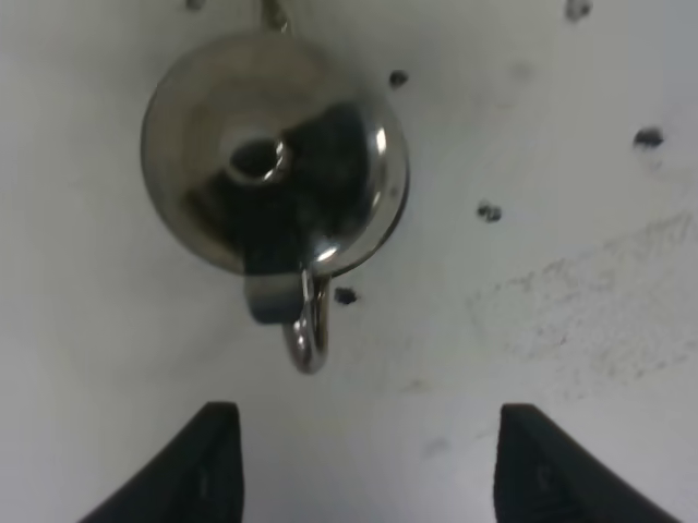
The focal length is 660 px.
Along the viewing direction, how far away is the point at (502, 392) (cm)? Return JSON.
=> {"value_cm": 29.0}
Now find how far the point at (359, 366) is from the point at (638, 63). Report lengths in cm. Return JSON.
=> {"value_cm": 17.4}
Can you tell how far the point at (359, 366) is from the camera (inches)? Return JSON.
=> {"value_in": 11.5}
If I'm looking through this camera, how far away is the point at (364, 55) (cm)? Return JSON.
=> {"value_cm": 28.0}
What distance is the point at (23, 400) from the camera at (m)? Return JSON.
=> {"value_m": 0.296}
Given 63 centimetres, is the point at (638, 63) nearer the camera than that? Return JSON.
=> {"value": true}
